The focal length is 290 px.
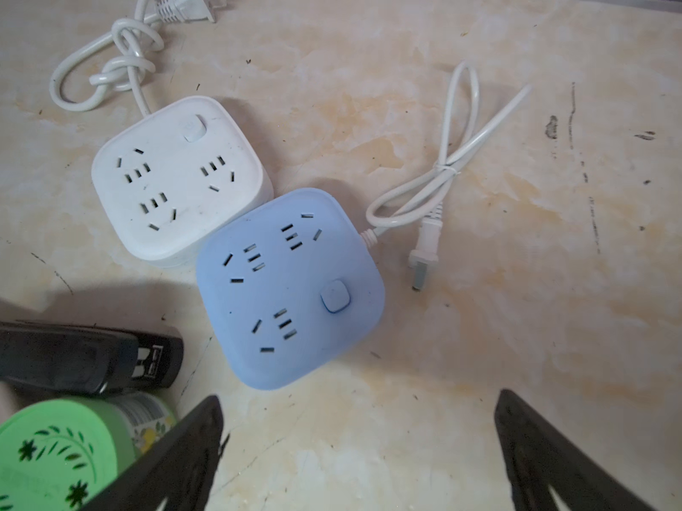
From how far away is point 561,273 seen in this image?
0.634ft

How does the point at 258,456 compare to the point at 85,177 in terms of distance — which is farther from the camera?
the point at 85,177

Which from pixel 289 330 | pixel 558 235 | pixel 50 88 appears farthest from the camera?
pixel 50 88

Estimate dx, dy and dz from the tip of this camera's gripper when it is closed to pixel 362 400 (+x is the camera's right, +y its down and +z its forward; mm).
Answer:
(10, 36, 84)

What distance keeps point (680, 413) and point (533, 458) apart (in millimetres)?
186

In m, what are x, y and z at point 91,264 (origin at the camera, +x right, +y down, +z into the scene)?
(-0.175, 0.005, 0.211)

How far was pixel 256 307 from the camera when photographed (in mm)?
168

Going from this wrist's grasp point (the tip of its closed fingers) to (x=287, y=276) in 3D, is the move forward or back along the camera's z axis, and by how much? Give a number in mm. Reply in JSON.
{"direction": "forward", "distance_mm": 76}

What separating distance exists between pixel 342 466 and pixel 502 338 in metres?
0.125

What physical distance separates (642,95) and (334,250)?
0.295 m

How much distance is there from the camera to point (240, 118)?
0.781ft

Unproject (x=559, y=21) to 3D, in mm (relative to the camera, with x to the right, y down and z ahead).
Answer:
(205, -206, 253)

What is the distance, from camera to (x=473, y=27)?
254 millimetres

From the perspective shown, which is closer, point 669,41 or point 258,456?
point 258,456

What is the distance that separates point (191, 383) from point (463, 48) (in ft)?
1.077

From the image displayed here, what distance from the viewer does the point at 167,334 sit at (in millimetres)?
192

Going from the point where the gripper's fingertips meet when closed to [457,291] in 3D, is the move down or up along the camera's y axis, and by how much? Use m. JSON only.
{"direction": "up", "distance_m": 0.026}

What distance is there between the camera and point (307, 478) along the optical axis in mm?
171

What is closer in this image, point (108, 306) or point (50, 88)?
point (108, 306)

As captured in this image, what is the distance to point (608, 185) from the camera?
208 mm

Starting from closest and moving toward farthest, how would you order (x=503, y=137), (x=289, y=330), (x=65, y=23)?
(x=289, y=330) < (x=503, y=137) < (x=65, y=23)

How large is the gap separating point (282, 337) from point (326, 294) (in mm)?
33

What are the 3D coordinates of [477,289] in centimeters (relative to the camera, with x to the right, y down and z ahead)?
(9.5, 2.2, 19.3)

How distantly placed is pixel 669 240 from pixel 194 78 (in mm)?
394

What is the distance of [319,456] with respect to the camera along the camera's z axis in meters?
0.173

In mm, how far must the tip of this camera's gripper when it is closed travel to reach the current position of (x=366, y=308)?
73

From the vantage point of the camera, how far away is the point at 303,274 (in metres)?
0.171
